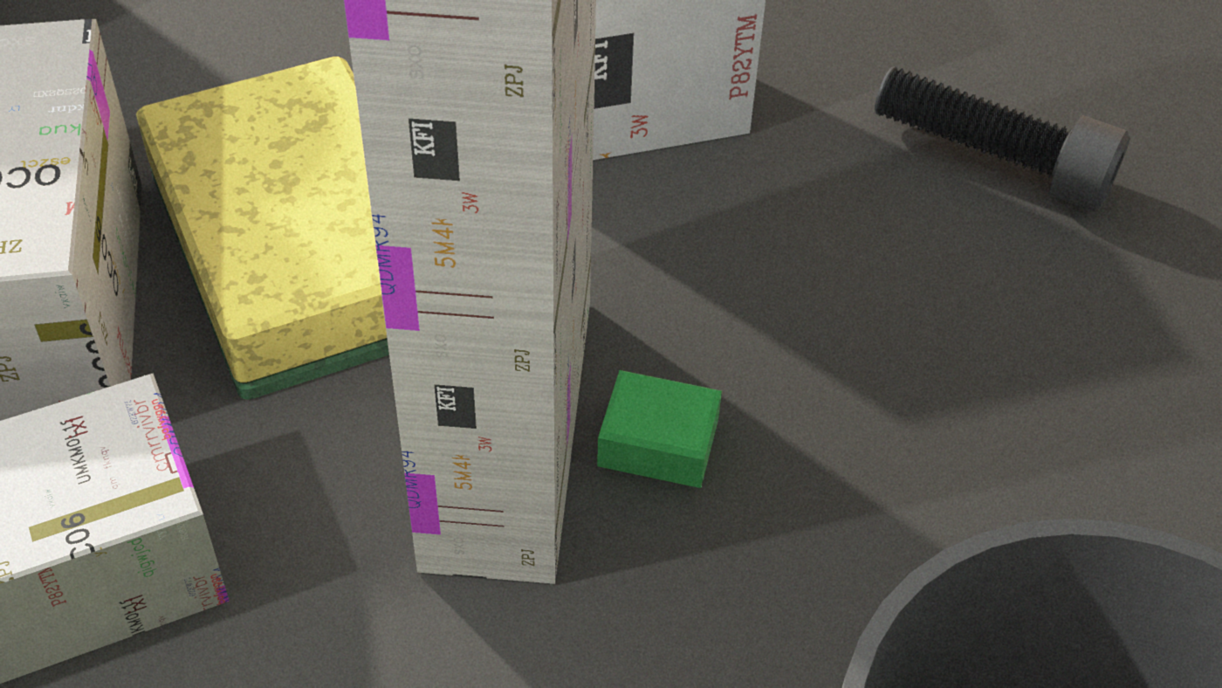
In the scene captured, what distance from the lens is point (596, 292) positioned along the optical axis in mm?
432

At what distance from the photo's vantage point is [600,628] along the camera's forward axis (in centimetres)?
36.2

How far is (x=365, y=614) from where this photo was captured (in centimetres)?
36.3

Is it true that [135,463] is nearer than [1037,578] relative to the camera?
No

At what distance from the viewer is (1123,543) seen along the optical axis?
0.25m

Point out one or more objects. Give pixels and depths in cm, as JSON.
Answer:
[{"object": "bolt", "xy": [1012, 135], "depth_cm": 45.5}]

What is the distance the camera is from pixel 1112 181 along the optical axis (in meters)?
0.46

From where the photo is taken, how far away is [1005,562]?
252mm

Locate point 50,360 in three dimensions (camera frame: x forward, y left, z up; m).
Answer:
(0.369, 0.133, -0.004)

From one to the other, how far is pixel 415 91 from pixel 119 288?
6.92 inches

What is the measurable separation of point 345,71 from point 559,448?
16.1cm

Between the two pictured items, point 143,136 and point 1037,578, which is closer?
point 1037,578

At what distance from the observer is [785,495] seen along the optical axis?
388mm

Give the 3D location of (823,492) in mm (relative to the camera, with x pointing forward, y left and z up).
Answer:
(389, -53, -37)

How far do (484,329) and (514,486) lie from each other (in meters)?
0.05

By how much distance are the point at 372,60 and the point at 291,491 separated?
160mm

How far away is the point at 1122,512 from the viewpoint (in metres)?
0.39

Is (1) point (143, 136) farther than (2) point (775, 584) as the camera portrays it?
Yes
